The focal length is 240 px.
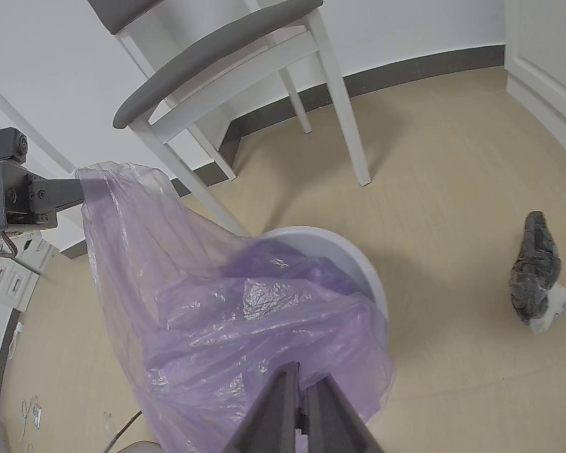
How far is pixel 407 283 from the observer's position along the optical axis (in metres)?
0.416

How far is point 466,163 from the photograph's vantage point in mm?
502

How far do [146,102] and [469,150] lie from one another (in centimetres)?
71.8

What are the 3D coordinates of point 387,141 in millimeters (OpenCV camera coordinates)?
(307, -257, 662)

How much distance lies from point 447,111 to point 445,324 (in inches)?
25.90

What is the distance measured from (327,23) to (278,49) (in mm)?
558

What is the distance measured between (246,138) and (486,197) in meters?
0.921

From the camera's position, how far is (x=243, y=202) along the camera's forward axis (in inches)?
30.71

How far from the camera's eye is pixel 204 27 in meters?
0.706

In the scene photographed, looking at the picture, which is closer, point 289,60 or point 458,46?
point 289,60

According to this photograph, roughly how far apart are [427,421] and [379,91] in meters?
1.025

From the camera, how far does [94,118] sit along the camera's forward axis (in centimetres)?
69.8

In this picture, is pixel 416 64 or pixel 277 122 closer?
pixel 416 64

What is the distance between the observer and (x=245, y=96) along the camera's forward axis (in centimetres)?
92.0

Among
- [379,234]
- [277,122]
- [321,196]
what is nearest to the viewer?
[379,234]

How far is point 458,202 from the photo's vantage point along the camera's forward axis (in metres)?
0.457

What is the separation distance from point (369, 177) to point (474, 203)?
260 millimetres

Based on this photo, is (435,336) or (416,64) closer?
(435,336)

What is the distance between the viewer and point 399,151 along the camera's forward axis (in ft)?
2.031

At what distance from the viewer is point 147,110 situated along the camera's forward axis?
1.106ft

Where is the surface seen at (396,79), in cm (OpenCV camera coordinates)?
(43.3, -58.1, 80.6)

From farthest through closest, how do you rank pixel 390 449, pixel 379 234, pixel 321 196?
pixel 321 196 → pixel 379 234 → pixel 390 449

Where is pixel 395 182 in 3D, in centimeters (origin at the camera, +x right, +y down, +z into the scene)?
(28.1, -11.2, 56.5)
